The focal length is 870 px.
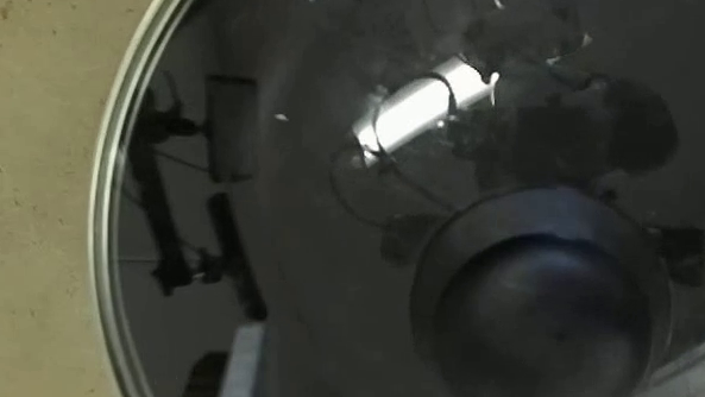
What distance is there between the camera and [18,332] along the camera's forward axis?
54.47 inches

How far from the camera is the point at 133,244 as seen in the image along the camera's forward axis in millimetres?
274

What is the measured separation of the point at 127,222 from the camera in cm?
27.2

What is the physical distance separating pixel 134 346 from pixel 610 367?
6.06 inches

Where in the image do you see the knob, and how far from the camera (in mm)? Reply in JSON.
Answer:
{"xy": [542, 333], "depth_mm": 183}

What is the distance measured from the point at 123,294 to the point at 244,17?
94 mm

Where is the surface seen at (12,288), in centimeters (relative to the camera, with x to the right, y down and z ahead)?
(-53.5, 14.2, 136.5)

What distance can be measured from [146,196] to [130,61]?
0.042 m

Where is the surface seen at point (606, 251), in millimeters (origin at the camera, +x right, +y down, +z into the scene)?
(54, 11, 184)

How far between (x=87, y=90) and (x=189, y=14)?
106.2 cm

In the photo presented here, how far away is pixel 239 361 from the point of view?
140mm

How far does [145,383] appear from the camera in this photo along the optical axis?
273mm

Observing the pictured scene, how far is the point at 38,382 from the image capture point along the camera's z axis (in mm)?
1401

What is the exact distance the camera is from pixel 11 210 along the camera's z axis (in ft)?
4.367

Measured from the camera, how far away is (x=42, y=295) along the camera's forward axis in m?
1.360
